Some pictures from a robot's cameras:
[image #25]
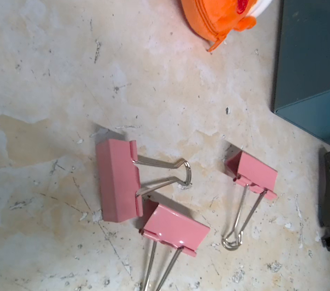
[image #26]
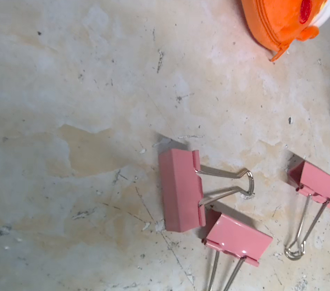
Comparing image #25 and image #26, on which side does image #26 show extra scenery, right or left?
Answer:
left
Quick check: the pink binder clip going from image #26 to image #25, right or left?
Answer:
left
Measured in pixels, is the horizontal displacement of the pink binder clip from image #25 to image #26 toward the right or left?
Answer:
right
